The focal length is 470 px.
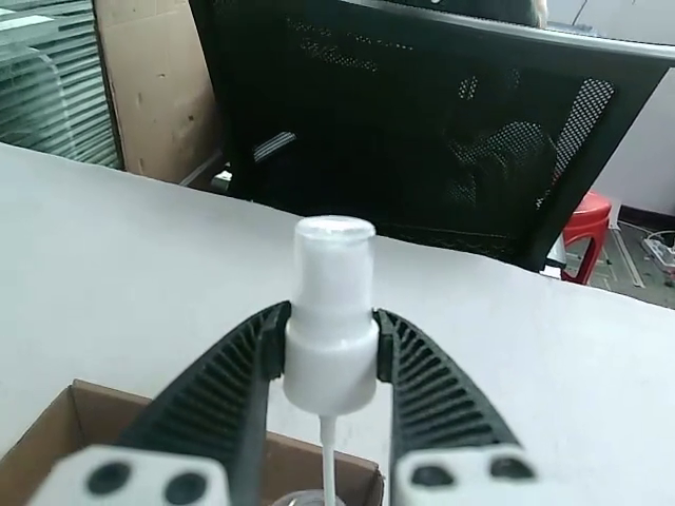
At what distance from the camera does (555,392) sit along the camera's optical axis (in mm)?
333

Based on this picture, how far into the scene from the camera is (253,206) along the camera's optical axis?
474 mm

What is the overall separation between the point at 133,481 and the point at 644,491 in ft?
1.037

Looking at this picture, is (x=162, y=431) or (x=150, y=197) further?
(x=150, y=197)

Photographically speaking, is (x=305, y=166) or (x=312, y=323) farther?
(x=305, y=166)

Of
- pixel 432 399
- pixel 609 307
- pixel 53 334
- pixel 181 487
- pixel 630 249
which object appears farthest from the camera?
pixel 630 249

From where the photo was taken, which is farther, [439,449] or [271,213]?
[271,213]

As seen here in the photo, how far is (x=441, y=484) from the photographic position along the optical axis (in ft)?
0.249

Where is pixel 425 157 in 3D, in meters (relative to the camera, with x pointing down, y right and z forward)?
(-0.105, 0.087, 0.520)

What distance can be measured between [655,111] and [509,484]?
2.054 m

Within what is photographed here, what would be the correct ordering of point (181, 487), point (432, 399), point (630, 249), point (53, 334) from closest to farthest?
point (181, 487), point (432, 399), point (53, 334), point (630, 249)

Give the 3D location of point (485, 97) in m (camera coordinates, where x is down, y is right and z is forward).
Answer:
(-0.149, 0.133, 0.454)

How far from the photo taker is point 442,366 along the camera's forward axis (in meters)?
0.110

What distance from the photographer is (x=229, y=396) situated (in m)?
0.096

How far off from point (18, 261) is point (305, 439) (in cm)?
26.2

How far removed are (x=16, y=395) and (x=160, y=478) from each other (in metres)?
0.262

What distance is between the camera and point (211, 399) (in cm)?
9.5

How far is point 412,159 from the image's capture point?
52.4 centimetres

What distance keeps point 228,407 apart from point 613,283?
1767 millimetres

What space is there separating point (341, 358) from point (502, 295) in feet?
1.049

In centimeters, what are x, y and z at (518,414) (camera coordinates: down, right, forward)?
(10.6, 11.3, 31.3)

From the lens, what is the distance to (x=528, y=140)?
19.13 inches

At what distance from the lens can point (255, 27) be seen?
0.448m
